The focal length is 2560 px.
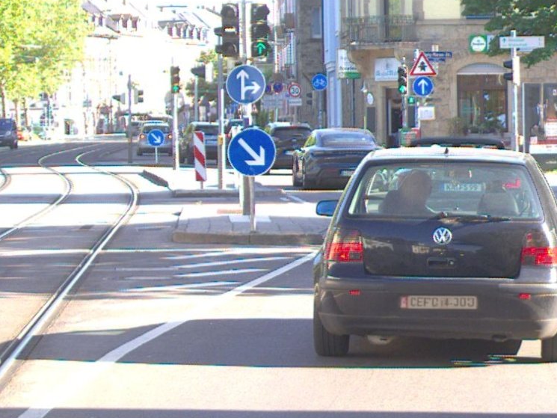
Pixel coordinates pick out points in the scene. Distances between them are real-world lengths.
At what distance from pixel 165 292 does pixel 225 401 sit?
874cm

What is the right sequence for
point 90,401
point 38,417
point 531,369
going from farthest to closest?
point 531,369, point 90,401, point 38,417

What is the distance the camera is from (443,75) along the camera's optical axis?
75.5 m

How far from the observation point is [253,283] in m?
24.1

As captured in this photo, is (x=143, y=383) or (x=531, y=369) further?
(x=531, y=369)

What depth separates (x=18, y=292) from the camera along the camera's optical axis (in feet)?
75.3

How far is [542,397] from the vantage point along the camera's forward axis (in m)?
14.5

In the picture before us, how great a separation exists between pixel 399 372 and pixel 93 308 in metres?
5.57

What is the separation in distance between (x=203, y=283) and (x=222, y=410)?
10.2m

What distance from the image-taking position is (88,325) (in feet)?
63.6

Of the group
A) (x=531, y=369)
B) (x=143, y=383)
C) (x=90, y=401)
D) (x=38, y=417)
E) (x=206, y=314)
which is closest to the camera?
(x=38, y=417)

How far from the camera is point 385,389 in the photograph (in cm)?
1499

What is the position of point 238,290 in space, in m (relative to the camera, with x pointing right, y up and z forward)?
(-0.35, -0.73, 23.06)

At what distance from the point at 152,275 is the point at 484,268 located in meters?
9.92

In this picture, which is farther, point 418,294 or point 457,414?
point 418,294

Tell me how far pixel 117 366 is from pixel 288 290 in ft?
23.5

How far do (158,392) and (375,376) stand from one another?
1651 mm

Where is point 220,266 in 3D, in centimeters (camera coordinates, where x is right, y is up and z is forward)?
(-60, -60, 2686)

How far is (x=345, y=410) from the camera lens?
1390 centimetres

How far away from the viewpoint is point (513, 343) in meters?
15.9

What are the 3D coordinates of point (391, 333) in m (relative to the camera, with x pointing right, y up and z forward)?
(0.70, -0.77, 15.83)

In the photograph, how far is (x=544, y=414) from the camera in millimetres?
13670

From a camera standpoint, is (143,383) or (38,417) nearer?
(38,417)
